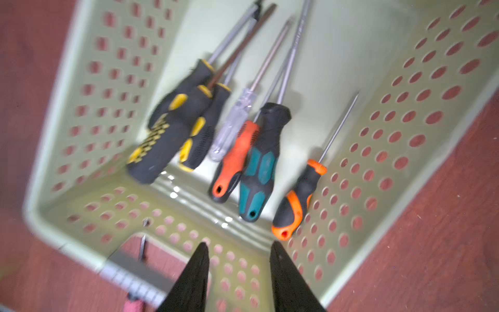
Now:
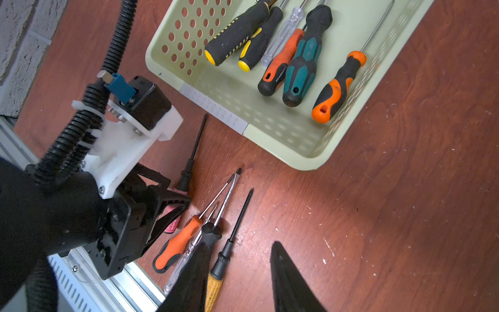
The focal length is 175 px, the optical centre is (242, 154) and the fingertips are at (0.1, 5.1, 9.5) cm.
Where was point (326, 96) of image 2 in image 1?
[286, 219]
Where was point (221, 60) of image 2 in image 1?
[155, 178]
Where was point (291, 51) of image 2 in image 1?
[244, 154]
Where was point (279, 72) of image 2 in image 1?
[231, 183]
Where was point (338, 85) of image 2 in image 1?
[300, 209]
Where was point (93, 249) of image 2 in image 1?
out of view
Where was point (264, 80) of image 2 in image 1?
[214, 194]
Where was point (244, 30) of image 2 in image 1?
[180, 139]
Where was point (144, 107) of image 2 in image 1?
out of view
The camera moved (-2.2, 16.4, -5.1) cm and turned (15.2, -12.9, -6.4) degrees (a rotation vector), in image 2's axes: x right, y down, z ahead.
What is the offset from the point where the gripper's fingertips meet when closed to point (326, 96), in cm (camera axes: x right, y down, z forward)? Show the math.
Same point in image 1: (286, 219)
Lens distortion: small
Corrected for the turn = (286, 219) rotated by (-15.2, 12.9, 6.4) degrees = (330, 298)
Parallax in y = 298 - 96 = 202 px
Pixels from centre = 298 - 154 = 144 px
Depth = (focal length * move down - pixels from centre * move ahead) / parallax = (175 * 16.4 - 144 * (-5.1)) / 202 = (2870 - (-734.4)) / 202 = 3604.4 / 202 = 17.8 cm
Right of the camera: about 8.5 cm
Down from the camera: about -5.5 cm
Offset = (right, down, depth) - fingertips = (8.5, -5.5, 17.8) - (0.1, 5.1, 9.5) = (8.4, -10.6, 8.3) cm
If I closed now, would that point be between the fingertips? no
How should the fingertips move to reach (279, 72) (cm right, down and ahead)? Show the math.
Same point in image 1: (231, 183)
Lens distortion: small
Corrected for the turn = (231, 183) rotated by (-15.2, 12.9, 6.4) degrees = (265, 236)
Parallax in y = 236 - 72 = 164 px
Pixels from centre = 236 - 154 = 82 px
Depth = (focal length * move down - pixels from centre * move ahead) / parallax = (175 * 16.4 - 82 * (-5.1)) / 164 = (2870 - (-418.2)) / 164 = 3288.2 / 164 = 20.0 cm
Right of the camera: about 4.2 cm
Down from the camera: about -8.8 cm
Offset = (right, down, depth) - fingertips = (4.2, -8.8, 20.0) - (0.1, 5.1, 9.5) = (4.1, -13.9, 10.5) cm
If I closed now, would that point be between the fingertips? no
